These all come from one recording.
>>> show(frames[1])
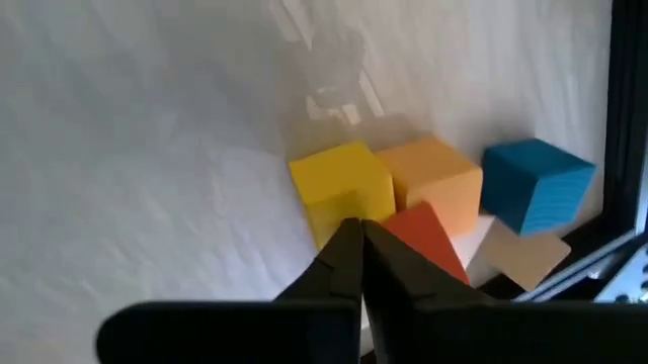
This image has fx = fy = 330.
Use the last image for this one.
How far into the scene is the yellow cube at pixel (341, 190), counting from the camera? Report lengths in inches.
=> 4.4
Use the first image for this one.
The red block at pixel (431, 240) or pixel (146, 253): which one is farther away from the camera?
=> pixel (146, 253)
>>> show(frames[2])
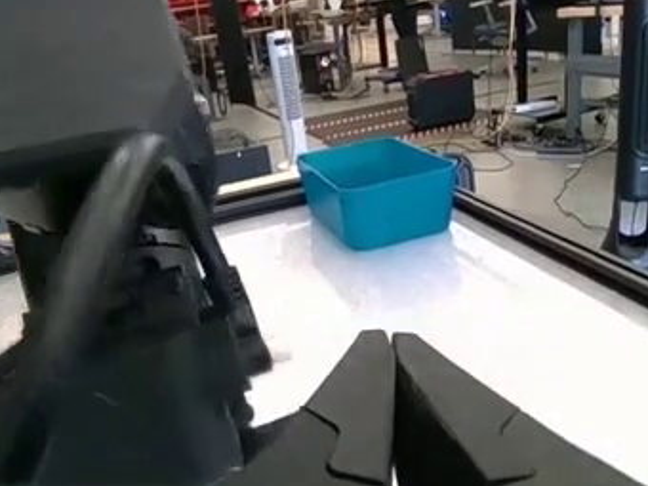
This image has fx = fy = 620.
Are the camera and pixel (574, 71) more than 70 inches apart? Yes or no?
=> yes
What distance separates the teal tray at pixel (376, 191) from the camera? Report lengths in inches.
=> 23.4
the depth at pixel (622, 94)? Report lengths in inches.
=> 86.1
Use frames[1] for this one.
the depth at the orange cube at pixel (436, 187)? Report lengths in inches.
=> 4.8
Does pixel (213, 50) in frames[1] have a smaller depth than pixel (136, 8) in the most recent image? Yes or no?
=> yes
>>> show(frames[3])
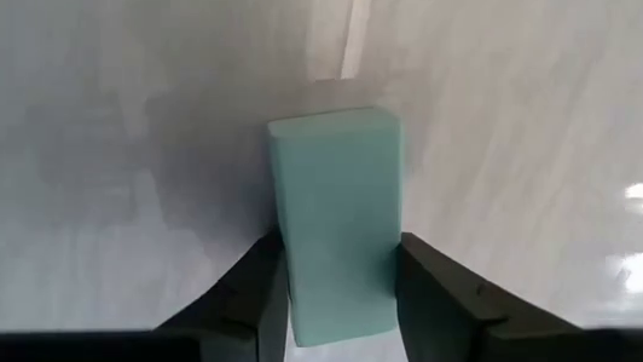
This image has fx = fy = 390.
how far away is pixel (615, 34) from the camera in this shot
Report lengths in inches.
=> 4.2
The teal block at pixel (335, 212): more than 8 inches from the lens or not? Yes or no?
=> no
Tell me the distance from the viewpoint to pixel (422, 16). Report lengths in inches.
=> 3.7
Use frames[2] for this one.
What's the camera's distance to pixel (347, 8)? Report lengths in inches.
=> 192.1
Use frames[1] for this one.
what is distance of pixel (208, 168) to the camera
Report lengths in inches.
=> 5.1
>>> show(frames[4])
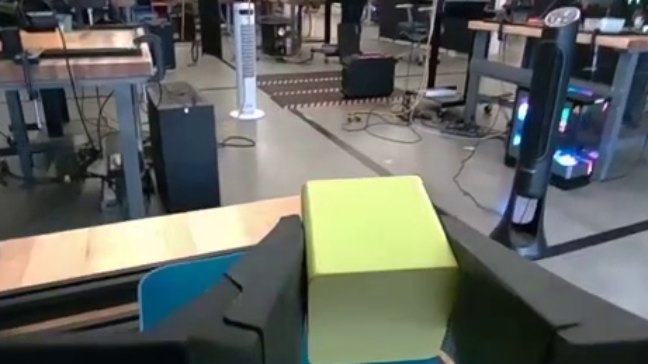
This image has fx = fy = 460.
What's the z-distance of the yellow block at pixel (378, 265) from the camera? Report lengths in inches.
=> 3.5
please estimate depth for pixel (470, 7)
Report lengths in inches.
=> 137.2
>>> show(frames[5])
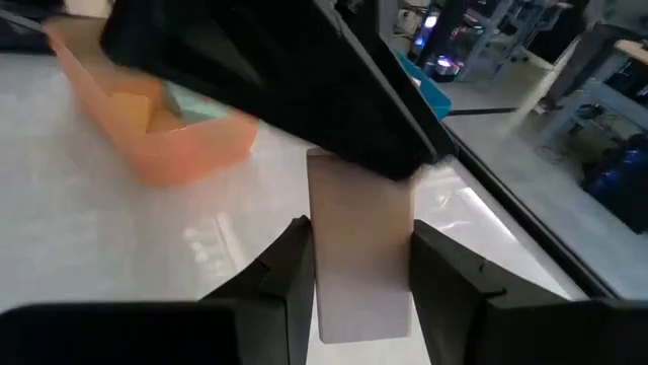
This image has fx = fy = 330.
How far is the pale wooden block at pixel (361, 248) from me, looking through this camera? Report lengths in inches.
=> 3.9
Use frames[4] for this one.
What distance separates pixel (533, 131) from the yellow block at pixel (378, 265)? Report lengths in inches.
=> 76.8
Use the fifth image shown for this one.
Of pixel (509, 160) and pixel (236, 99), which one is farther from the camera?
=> pixel (509, 160)
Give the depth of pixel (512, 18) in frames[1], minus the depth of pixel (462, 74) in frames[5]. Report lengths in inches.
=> -117.4
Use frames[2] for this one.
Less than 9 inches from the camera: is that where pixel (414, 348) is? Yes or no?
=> yes
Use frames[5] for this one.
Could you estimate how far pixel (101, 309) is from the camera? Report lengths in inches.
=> 1.3
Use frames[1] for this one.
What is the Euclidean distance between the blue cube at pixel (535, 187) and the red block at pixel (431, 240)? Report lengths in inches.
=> 2.1
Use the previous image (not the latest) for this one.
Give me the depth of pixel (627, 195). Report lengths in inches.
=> 100.6
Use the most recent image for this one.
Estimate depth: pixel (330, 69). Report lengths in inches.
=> 3.0
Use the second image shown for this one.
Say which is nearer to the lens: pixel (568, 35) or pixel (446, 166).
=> pixel (446, 166)
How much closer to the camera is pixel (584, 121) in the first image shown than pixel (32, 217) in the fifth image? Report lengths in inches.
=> 2.3
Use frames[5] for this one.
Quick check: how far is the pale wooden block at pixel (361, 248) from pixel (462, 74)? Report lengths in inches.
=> 135.9
